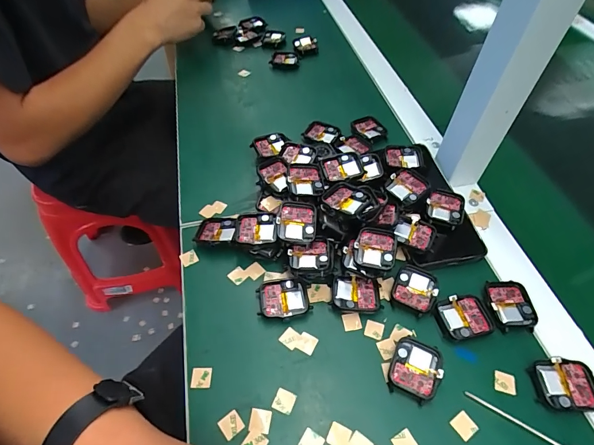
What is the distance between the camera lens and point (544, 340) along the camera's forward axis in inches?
11.97

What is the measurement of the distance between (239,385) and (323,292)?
0.354 feet

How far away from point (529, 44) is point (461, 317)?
233 millimetres

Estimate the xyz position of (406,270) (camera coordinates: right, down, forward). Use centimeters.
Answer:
(10.5, 4.6, 34.5)

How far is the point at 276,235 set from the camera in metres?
0.342

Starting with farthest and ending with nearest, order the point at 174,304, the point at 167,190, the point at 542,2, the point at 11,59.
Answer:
the point at 174,304
the point at 167,190
the point at 11,59
the point at 542,2

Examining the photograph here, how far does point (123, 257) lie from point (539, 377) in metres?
1.285

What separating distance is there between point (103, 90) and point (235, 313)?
15.39 inches

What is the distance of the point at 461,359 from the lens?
11.81 inches

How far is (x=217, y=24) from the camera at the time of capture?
27.74 inches

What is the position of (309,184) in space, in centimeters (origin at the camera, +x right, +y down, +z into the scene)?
(1.3, -4.0, 37.5)

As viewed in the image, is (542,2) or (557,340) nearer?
(542,2)

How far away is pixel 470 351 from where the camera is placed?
303 millimetres

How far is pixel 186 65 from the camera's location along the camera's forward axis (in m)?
0.652

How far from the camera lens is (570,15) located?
10.92 inches

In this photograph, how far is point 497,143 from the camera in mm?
372

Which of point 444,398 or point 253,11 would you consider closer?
point 444,398

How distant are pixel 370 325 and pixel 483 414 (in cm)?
10.5

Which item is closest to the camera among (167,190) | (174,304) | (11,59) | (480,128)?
(480,128)

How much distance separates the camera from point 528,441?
0.870 ft

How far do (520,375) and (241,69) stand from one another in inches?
20.45

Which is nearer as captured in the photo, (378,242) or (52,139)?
(378,242)

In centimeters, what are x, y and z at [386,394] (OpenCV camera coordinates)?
(7.1, 13.6, 28.6)
